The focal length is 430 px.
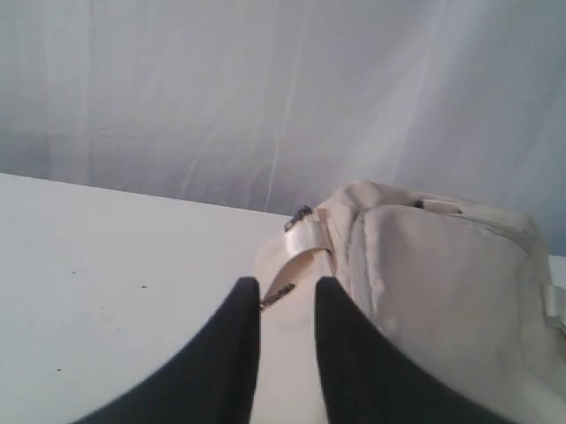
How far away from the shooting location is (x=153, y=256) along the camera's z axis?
1.789 feet

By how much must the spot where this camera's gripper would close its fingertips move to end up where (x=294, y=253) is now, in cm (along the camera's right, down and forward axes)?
(0.9, 2.1, 25.2)

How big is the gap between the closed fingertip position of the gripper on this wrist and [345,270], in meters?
0.235

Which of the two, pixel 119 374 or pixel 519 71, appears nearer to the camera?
pixel 119 374

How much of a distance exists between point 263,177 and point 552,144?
518 mm

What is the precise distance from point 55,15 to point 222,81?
0.802 ft

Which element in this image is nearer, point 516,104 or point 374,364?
point 374,364

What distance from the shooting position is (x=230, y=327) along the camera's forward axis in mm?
100

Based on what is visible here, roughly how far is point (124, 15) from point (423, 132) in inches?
19.83

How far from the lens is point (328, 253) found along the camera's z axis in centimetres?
36.5

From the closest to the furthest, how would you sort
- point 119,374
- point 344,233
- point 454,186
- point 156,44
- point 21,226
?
1. point 119,374
2. point 344,233
3. point 21,226
4. point 156,44
5. point 454,186

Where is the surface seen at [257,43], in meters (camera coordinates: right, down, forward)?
(-0.036, -0.225, 0.659)

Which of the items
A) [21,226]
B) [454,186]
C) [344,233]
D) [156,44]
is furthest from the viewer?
[454,186]

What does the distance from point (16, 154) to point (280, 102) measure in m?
0.431

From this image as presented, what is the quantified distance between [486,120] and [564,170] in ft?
0.667

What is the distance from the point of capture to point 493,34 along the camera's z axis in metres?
0.680

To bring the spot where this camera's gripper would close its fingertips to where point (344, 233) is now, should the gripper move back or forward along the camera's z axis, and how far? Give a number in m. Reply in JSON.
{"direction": "forward", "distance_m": 0.244}

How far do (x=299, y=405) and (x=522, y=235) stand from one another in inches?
10.15

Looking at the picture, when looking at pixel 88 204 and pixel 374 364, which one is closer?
pixel 374 364

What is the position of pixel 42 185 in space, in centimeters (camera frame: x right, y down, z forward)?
(-35.4, -1.1, 64.8)

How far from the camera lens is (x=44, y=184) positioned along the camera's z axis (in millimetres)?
653

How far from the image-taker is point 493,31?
0.678 m

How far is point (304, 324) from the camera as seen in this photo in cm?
37.0

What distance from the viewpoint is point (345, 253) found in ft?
1.162

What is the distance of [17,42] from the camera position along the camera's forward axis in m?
0.626

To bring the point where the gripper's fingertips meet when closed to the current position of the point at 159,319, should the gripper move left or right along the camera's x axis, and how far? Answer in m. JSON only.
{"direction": "left", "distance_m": 0.127}

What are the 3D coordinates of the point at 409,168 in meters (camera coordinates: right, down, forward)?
(0.229, -0.043, 0.779)
